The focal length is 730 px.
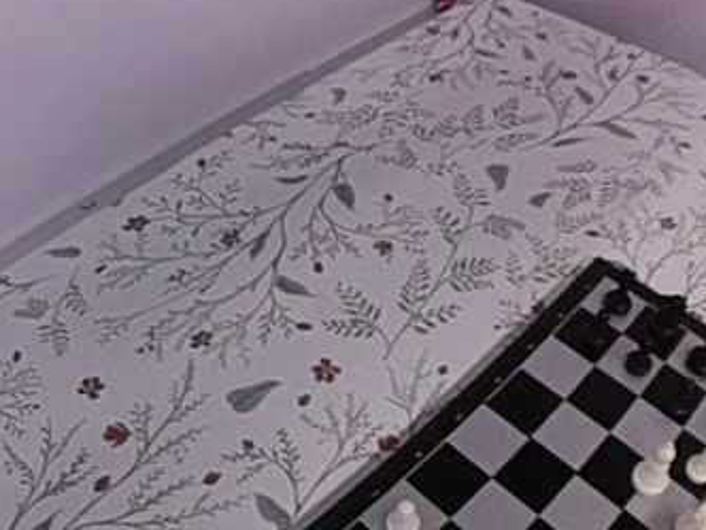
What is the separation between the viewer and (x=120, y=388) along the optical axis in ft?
1.35

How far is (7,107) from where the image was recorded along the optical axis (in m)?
0.47

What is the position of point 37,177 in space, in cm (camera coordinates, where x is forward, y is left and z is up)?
(51.3, 23.9, 6.8)

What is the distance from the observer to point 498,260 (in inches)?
18.96

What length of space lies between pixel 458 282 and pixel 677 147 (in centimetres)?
25.3

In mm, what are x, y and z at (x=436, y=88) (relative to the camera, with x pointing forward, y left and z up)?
(627, -76, 154)

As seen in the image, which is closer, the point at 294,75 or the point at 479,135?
the point at 479,135

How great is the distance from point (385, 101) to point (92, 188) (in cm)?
25.8

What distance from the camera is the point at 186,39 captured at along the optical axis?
55.7 centimetres

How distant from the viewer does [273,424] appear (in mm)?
397

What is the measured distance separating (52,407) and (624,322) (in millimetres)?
348

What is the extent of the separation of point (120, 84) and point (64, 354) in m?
0.22

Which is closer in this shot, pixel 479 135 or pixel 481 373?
pixel 481 373

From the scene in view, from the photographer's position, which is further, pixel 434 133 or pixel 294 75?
pixel 294 75

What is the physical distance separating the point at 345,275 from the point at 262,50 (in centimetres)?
26.2

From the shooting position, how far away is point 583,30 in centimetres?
70.5

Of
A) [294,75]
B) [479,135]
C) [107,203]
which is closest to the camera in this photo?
[107,203]

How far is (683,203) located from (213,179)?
1.189 ft

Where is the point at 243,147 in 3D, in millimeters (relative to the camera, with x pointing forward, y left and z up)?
(574, 87, 94)

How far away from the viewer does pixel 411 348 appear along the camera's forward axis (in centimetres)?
43.1

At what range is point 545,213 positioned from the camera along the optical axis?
0.51 metres

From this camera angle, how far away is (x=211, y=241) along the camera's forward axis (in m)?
0.50

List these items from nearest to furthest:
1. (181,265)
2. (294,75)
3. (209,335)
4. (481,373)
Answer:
(481,373)
(209,335)
(181,265)
(294,75)
